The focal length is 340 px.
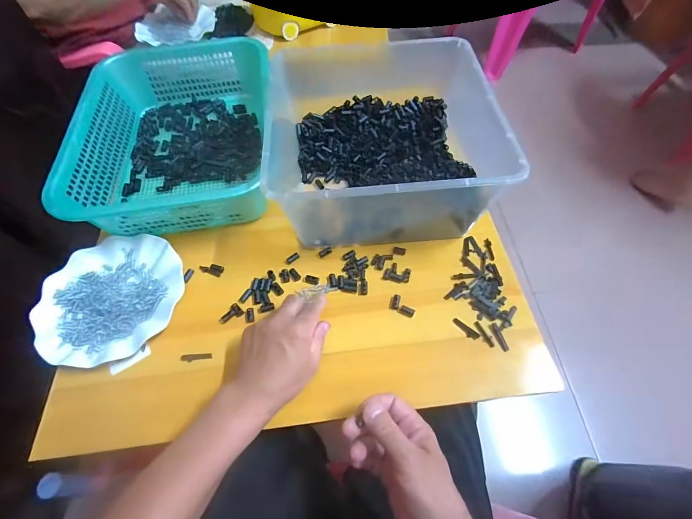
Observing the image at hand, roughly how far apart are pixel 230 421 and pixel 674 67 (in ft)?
6.169

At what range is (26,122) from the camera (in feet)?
2.317

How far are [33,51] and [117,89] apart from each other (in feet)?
0.989

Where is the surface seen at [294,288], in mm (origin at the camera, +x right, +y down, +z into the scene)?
(-70, 40, 469)

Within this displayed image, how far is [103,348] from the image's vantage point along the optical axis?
421 mm

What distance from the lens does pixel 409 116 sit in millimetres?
565

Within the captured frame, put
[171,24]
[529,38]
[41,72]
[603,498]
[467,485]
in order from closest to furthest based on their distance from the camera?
[467,485], [603,498], [41,72], [171,24], [529,38]

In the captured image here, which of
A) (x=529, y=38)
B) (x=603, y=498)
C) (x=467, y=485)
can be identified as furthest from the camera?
(x=529, y=38)

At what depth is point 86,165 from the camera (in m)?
0.509

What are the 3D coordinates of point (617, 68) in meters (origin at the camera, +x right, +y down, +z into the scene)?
(1.082, -0.759, 1.373)

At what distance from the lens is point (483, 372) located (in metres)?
0.405

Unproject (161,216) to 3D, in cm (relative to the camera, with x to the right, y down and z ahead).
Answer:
(-26.0, -6.0, 48.5)

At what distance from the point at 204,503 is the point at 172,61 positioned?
706mm

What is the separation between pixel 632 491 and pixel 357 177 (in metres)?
0.759

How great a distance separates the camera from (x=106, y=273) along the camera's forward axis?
1.585 feet

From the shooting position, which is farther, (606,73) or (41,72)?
(606,73)

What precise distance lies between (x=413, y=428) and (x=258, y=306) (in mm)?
240

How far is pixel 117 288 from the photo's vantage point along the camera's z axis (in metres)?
0.470

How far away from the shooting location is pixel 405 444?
30.2cm

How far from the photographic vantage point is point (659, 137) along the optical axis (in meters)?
1.189

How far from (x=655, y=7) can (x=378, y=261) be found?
2.046m

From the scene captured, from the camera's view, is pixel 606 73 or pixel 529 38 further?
pixel 529 38

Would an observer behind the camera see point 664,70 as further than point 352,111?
Yes
